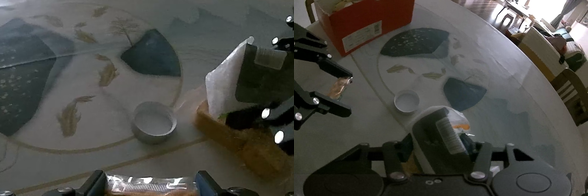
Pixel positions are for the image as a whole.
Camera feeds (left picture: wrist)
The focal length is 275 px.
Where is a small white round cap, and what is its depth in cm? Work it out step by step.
Pixel: (155, 121)
Edges: (132, 118), (175, 127)
Size in the image = sqrt((175 - 132)**2 + (127 - 118)**2) = 44 px
Real size ~ 4.0 cm
Distance = focal length * real size / size in the image = 275 * 4.0 / 44 = 25.0 cm
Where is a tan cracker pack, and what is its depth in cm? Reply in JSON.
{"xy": [247, 149], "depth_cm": 23.5}
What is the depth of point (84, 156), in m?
0.219
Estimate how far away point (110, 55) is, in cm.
30.4
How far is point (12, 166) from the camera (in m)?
0.199
